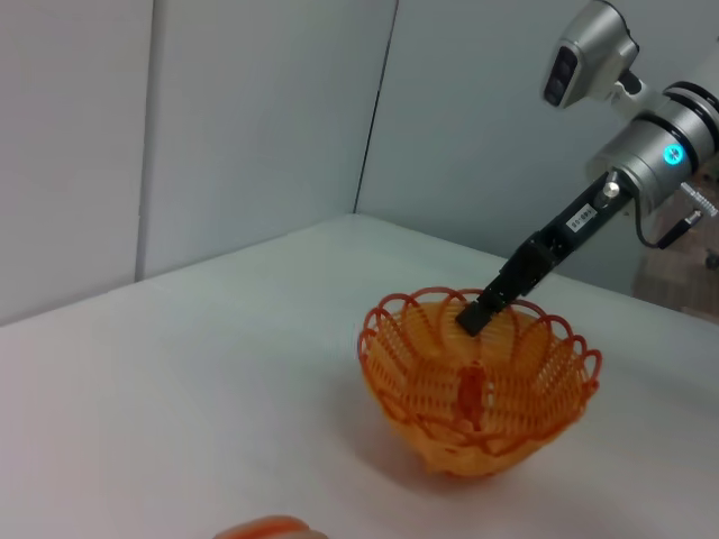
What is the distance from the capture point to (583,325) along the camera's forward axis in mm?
657

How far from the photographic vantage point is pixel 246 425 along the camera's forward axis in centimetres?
39.3

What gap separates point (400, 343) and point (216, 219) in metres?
0.261

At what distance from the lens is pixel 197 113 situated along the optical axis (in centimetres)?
54.5

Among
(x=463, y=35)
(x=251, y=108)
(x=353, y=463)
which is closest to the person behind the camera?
(x=353, y=463)

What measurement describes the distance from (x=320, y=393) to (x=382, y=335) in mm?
60

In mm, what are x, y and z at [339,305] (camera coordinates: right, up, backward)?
(-10, -29, -586)

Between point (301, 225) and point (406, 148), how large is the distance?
0.179 m

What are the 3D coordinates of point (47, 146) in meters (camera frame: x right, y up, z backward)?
(-0.189, 0.079, -0.430)

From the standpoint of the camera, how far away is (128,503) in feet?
1.038

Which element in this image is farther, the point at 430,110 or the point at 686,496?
the point at 430,110

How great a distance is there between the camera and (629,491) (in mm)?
405

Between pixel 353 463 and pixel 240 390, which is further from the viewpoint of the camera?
pixel 240 390

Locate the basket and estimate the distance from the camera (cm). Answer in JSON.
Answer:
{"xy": [478, 382], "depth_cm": 42.5}

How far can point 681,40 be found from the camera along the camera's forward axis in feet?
2.314

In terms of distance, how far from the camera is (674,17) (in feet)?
2.304

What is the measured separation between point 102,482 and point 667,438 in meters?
0.367

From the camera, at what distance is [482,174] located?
0.822 m
